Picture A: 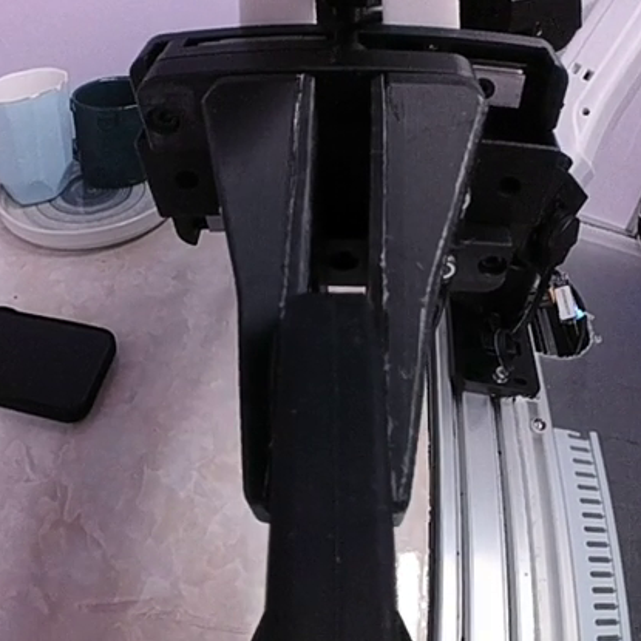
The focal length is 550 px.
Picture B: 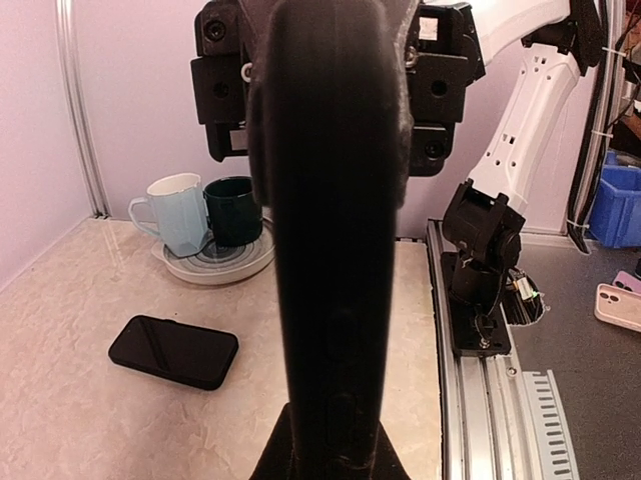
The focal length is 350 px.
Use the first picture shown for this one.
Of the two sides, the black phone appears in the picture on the left.
